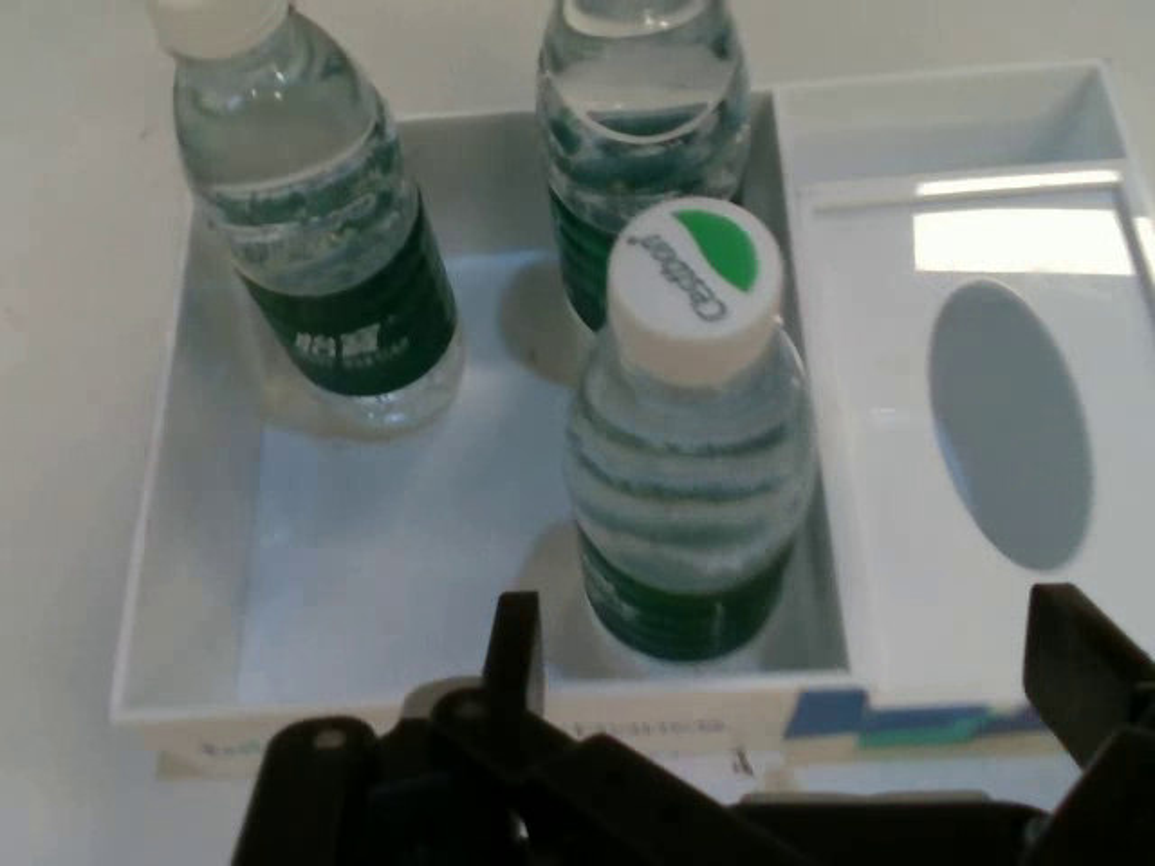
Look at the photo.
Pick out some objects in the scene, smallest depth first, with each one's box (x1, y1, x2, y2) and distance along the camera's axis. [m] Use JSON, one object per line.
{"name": "clear plastic water bottle", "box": [565, 198, 816, 660], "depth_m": 0.233}
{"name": "clear plastic water bottle", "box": [150, 0, 464, 433], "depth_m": 0.281}
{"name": "clear plastic water bottle", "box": [538, 0, 751, 330], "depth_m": 0.284}
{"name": "white plastic storage box", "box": [112, 65, 1155, 774], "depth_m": 0.385}

